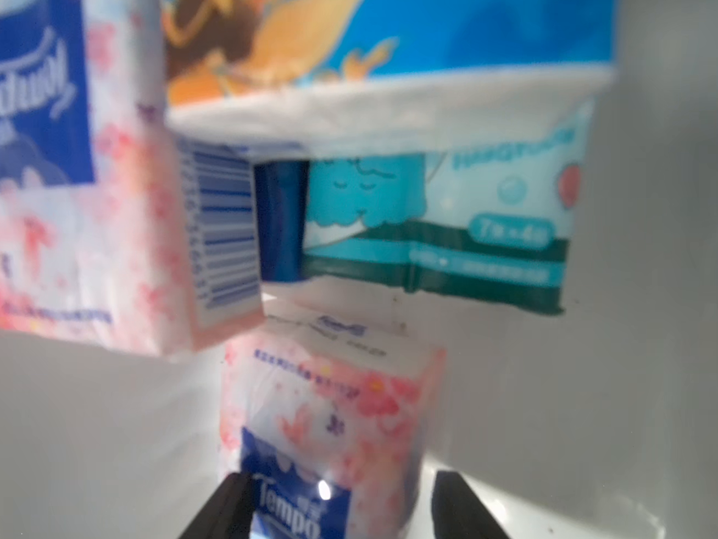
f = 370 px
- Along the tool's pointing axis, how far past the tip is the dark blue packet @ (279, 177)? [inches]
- 0.5 inches.
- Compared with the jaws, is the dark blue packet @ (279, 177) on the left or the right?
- Left.
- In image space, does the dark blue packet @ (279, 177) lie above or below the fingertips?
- Above.
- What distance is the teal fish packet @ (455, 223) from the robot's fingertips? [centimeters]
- 7.0 centimeters.
